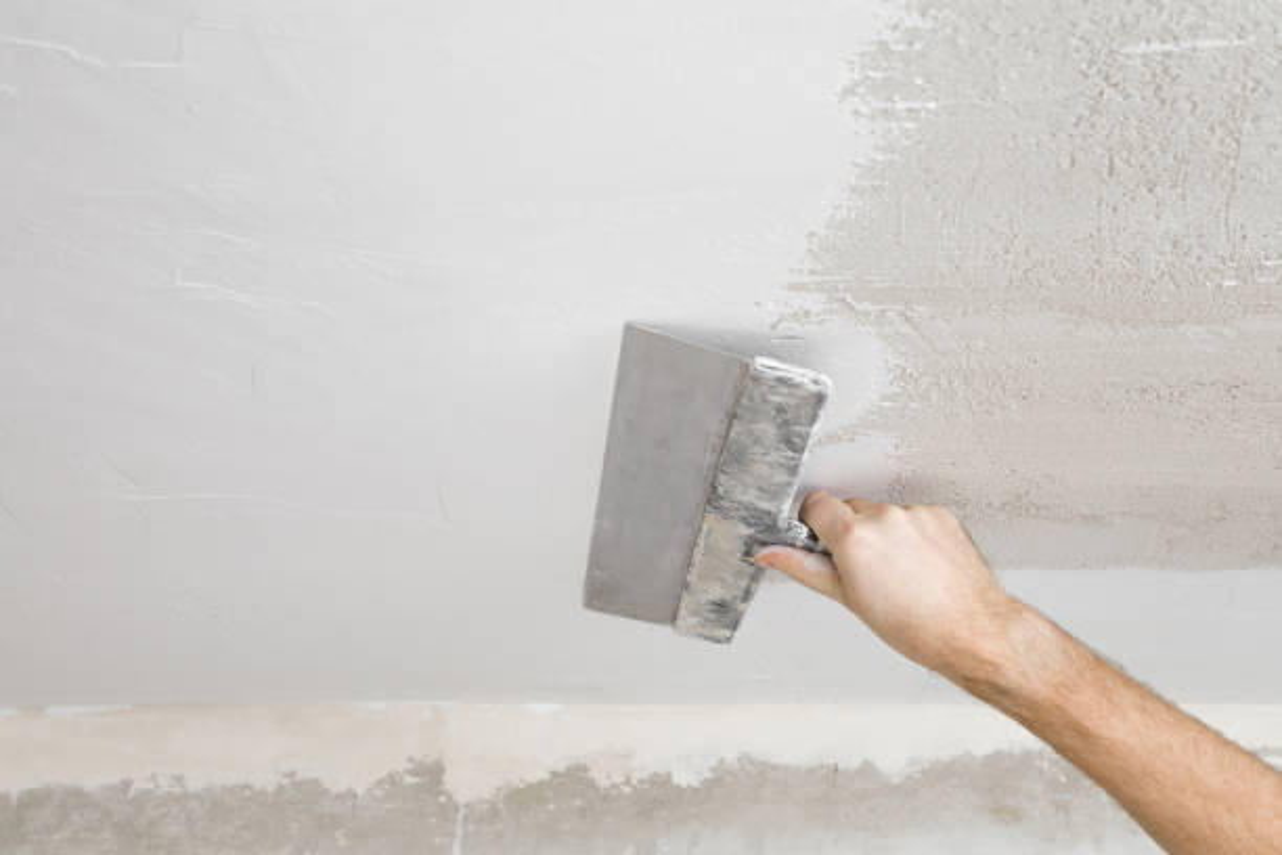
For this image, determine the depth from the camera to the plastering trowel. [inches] The camera is 33.6 inches from the plastering trowel.
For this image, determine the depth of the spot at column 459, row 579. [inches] The camera is 41.8 inches from the spot at column 459, row 579.
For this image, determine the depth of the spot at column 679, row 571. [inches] The camera is 37.2 inches from the spot at column 679, row 571.
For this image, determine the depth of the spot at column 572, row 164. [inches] The camera is 28.0 inches from the spot at column 572, row 164.
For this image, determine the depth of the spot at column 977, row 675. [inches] The camera is 33.1 inches from the spot at column 977, row 675.
